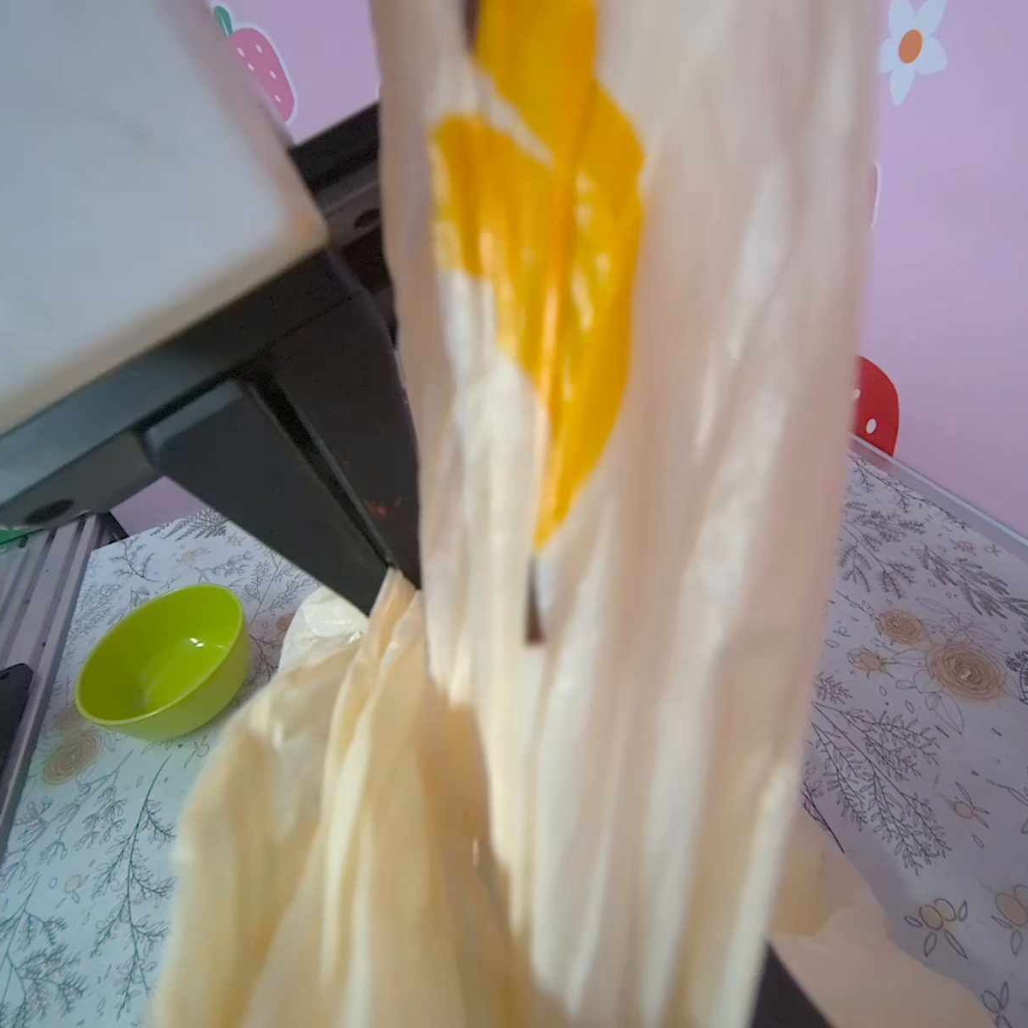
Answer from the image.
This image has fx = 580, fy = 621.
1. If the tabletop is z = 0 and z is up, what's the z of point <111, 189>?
about 33.8 centimetres
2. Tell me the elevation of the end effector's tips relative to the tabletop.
about 24.5 centimetres
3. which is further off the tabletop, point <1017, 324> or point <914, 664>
point <1017, 324>
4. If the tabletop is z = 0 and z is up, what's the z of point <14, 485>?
about 30.0 centimetres
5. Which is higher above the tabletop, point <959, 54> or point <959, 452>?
point <959, 54>
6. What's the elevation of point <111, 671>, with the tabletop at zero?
about 3.4 centimetres
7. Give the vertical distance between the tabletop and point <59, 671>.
about 0.0 centimetres
